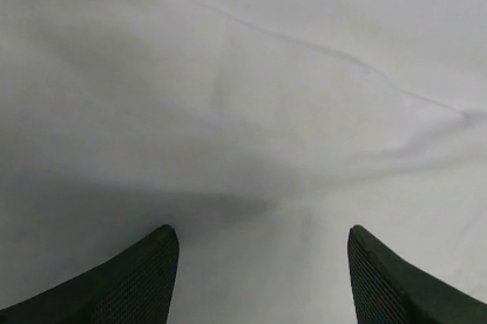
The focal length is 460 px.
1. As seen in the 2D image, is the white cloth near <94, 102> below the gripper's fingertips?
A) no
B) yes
A
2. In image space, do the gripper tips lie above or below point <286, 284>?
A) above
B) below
A
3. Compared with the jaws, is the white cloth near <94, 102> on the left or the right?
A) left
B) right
A
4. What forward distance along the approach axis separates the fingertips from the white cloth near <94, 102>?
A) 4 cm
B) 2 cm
B
